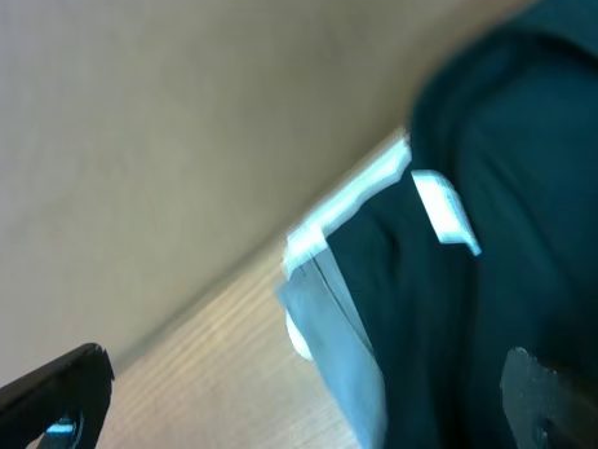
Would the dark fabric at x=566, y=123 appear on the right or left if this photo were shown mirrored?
left
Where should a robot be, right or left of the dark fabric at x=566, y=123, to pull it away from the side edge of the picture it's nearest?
left
